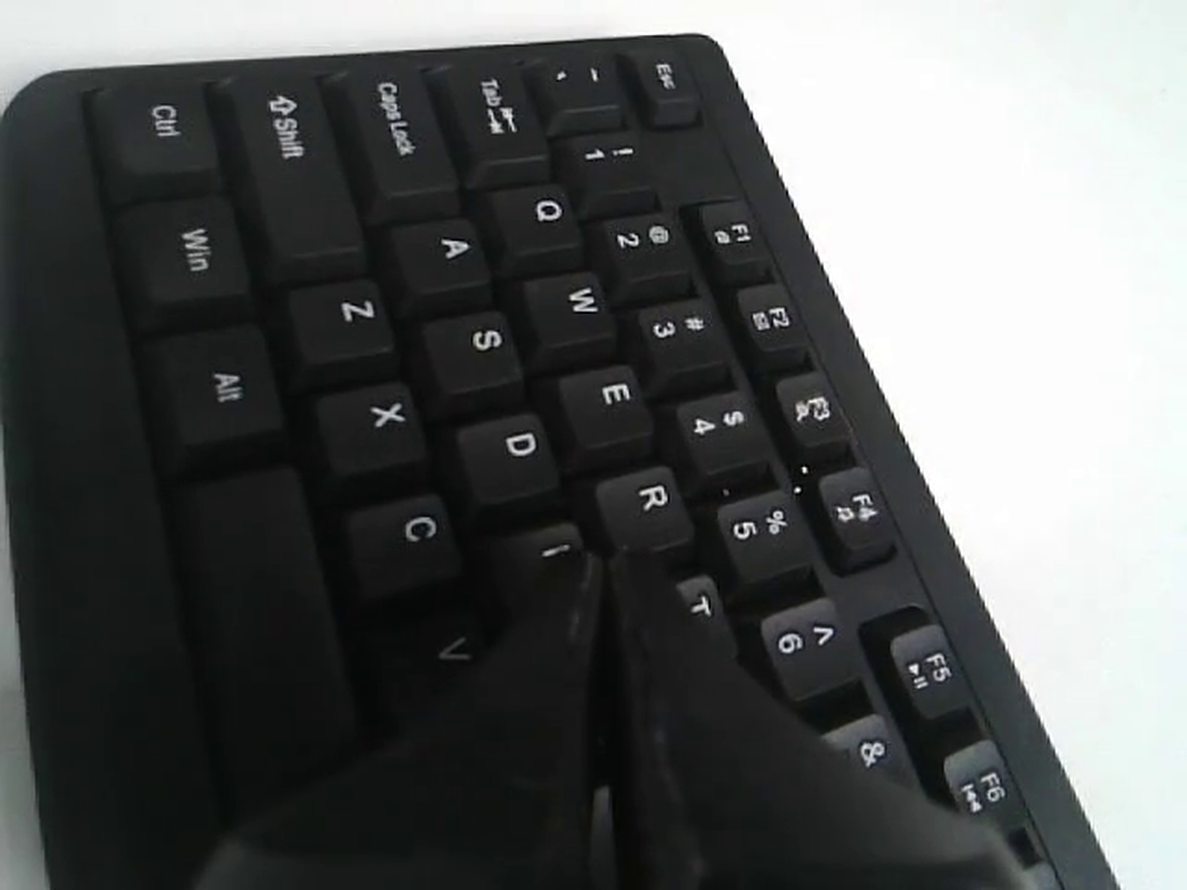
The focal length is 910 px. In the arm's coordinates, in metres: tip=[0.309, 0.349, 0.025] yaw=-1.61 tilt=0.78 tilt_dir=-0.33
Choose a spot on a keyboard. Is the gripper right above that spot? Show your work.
Keyboard: pixel (381, 332)
Going straight down, the gripper lands at: (570, 677)
Gap right in the picture ≈ -0.033 m
Gap up in the picture ≈ 0.052 m
Picture right, in the arm's axes = (cos(yaw), sin(yaw)) = (cos(-1.61), sin(-1.61)) = (-0.039, -0.999)
Picture up, in the arm's axes = (-sin(yaw), cos(yaw)) = (0.999, -0.039)
Move = gap right · picture right + gap up · picture up = -0.033 · (-0.039, -0.999) + 0.052 · (0.999, -0.039) = (0.053, 0.031) m
Target = tip + move = (0.309, 0.349) + (0.053, 0.031) = (0.362, 0.380) m
Length of the move = √(0.053² + 0.031²) = 0.061 m
Lined up (within 0.02 m)? 0.061 ≥ 0.02, so no
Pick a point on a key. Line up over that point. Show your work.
Key: pixel (279, 696)
Going straight down, the gripper lands at: (570, 677)
Gap right in the picture ≈ -0.041 m
Gap up in the picture ≈ -0.004 m
Picture right, in the arm's axes = (cos(yaw), sin(yaw)) = (cos(-1.61), sin(-1.61)) = (-0.039, -0.999)
Picture up, in the arm's axes = (-sin(yaw), cos(yaw)) = (0.999, -0.039)
Move = gap right · picture right + gap up · picture up = -0.041 · (-0.039, -0.999) + (-0.004) · (0.999, -0.039) = (-0.002, 0.041) m
Target = tip + move = (0.309, 0.349) + (-0.002, 0.041) = (0.307, 0.390) m
Length of the move = √((-0.002)² + 0.041²) = 0.041 m
Lined up already (within 0.02 m)? 0.041 ≥ 0.02, so no
